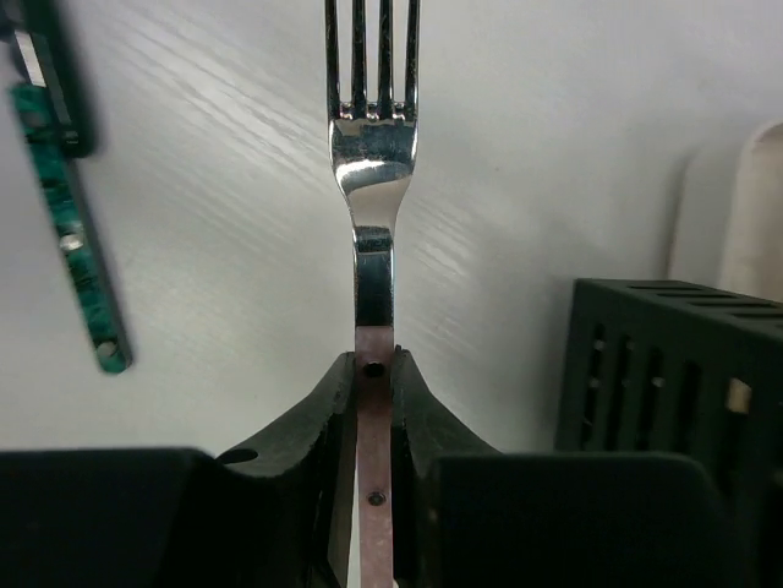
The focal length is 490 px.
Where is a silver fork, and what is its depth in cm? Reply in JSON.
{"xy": [373, 135], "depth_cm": 13.0}
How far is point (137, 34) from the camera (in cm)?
17.7
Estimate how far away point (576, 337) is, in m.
0.177
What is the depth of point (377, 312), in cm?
13.8
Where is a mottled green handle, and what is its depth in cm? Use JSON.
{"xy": [69, 214], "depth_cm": 18.6}
